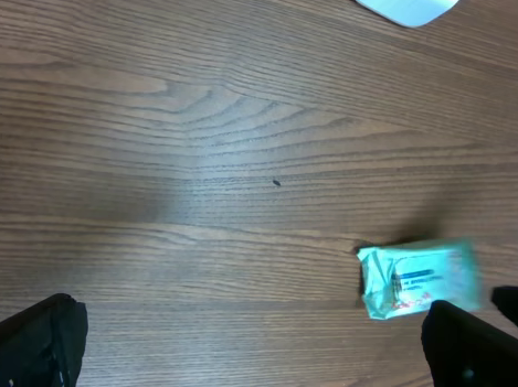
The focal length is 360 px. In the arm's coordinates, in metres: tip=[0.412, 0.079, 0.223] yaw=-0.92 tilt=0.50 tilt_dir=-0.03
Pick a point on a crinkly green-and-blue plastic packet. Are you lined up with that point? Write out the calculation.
Crinkly green-and-blue plastic packet: pixel (418, 272)
Spot straight below the gripper: (163, 208)
Gap right in the picture: about 0.260 m
Gap up in the picture: about -0.073 m
Picture right, in the arm's axes = (cos(yaw), sin(yaw)) = (cos(-0.92), sin(-0.92)) = (0.606, -0.796)
Picture up, in the arm's axes = (-sin(yaw), cos(yaw)) = (0.796, 0.606)
Move = gap right * picture right + gap up * picture up = 0.260 * (0.606, -0.796) + (-0.073) * (0.796, 0.606) = (0.099, -0.251) m
Goal = tip + move = (0.412, 0.079) + (0.099, -0.251) = (0.511, -0.172) m
Length of the move = sqrt(0.099^2 + (-0.251)^2) = 0.270 m
Lined up (within 0.02 m)? 0.270 >= 0.02, so no
